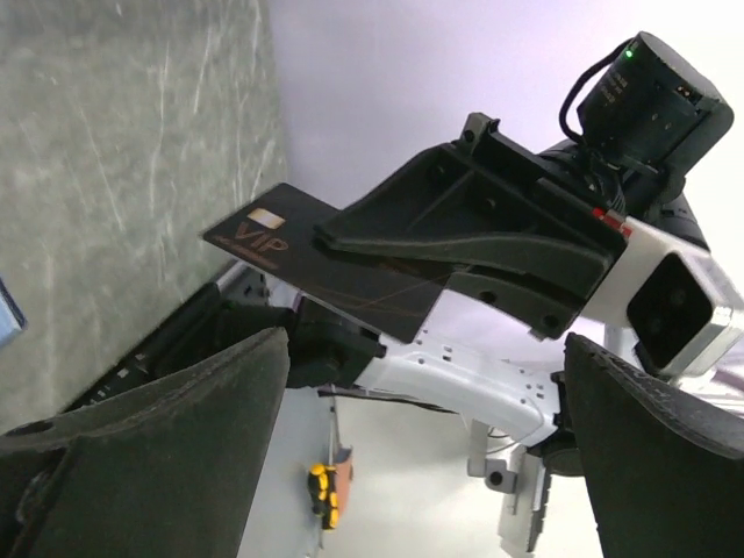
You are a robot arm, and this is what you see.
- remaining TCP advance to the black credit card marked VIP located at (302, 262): 4.4 cm
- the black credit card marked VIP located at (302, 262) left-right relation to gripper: left
